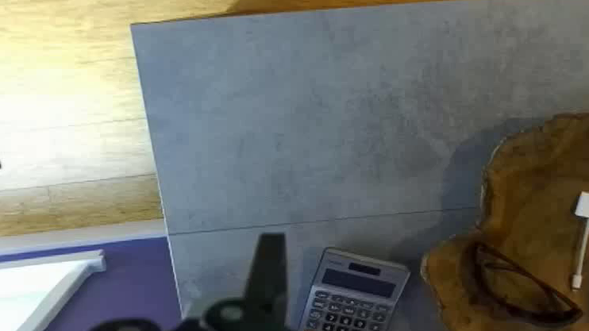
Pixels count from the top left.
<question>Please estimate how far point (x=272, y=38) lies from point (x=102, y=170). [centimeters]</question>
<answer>94.1 cm or so.</answer>
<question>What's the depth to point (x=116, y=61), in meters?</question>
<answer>Approximately 1.342 m.</answer>
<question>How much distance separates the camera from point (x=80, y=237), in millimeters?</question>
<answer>Close to 1426 mm.</answer>
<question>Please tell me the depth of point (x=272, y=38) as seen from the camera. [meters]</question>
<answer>Its depth is about 0.588 m.</answer>
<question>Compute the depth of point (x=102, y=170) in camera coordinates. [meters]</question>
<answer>It's about 1.413 m away.</answer>
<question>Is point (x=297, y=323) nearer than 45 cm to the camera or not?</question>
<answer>no</answer>
